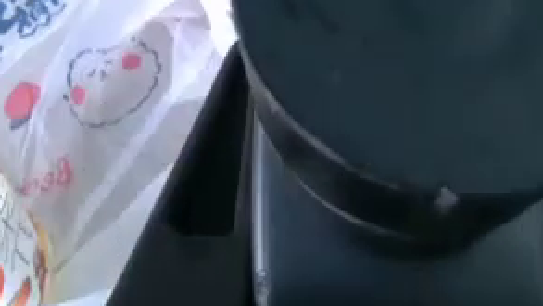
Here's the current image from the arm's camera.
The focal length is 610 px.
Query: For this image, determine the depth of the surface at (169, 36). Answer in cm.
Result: Around 40 cm.
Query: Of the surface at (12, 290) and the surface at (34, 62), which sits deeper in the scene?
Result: The surface at (34, 62).
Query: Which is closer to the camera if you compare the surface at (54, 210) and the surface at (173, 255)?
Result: The surface at (173, 255).
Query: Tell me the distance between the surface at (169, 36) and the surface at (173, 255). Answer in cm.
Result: Around 33 cm.
